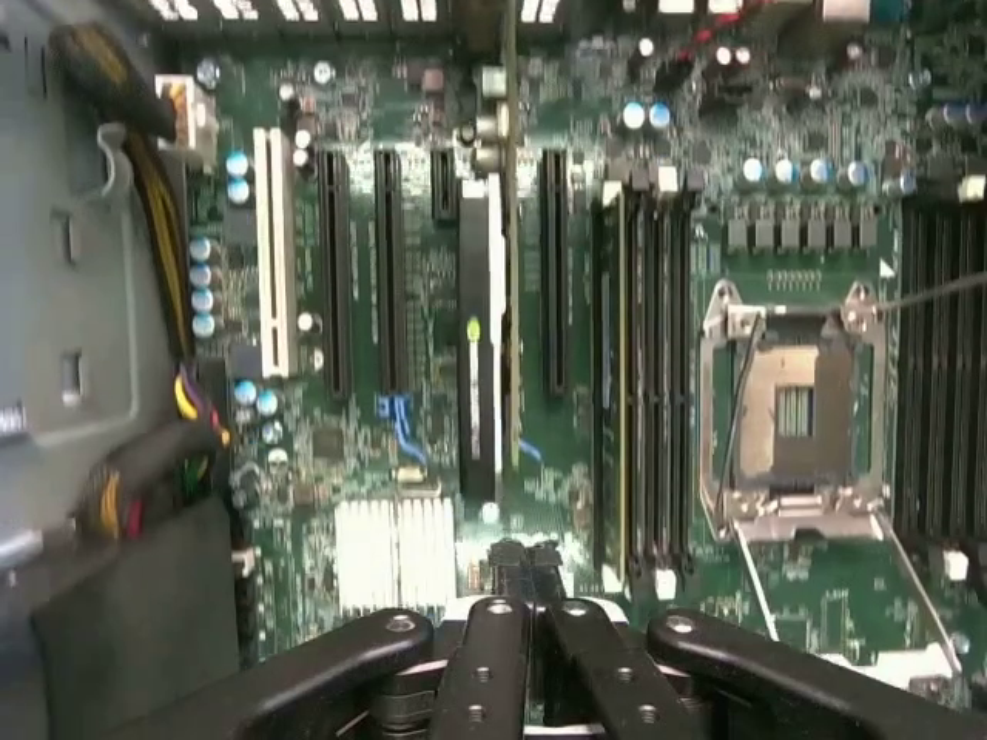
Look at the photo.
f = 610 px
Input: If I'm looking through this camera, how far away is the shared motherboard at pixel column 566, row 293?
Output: ~228 mm.
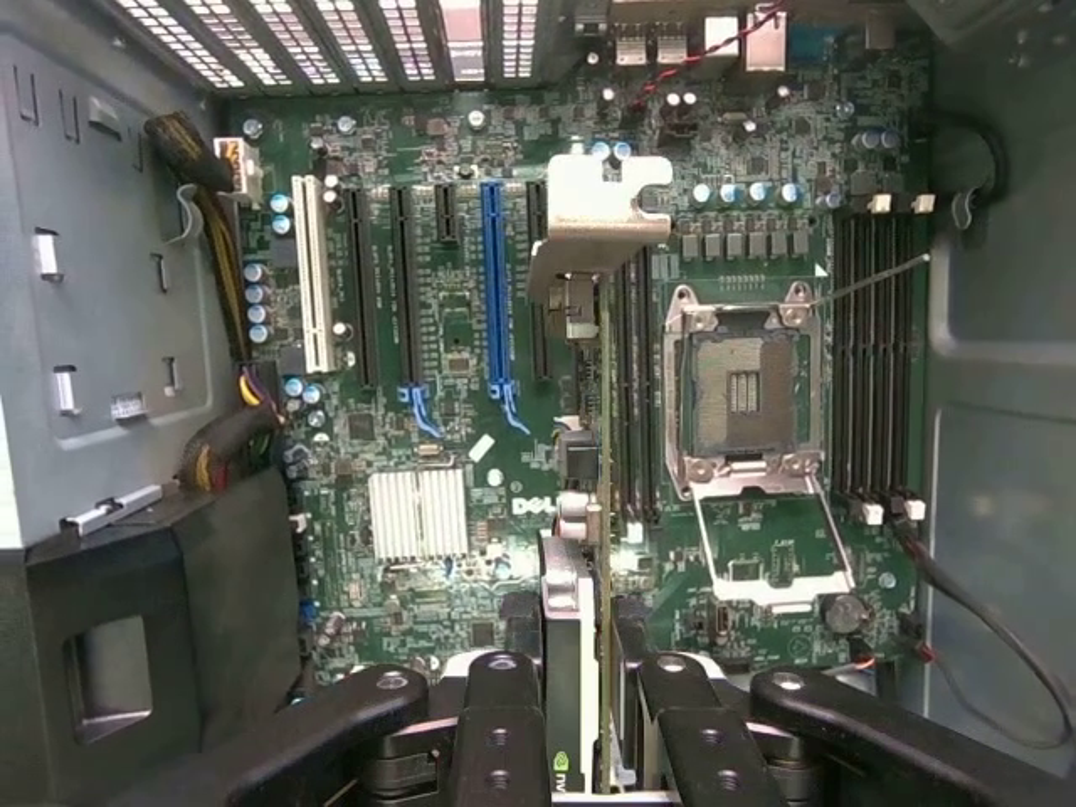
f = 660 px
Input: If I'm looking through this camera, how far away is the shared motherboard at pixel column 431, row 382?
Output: ~311 mm.
